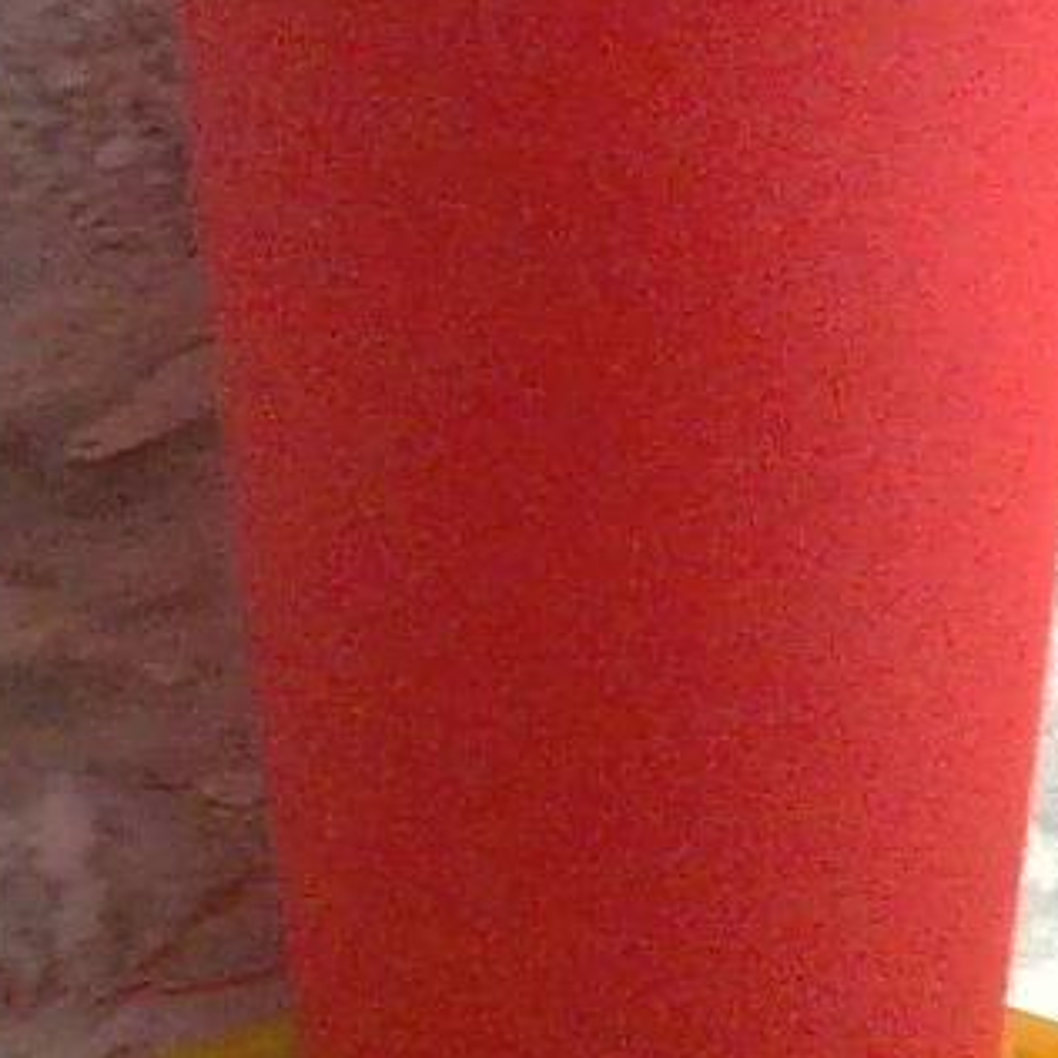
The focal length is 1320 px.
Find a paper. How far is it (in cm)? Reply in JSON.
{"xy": [651, 450], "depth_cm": 4.8}
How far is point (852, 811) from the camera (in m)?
0.055
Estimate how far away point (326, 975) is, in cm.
6.1
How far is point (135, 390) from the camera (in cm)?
10.9
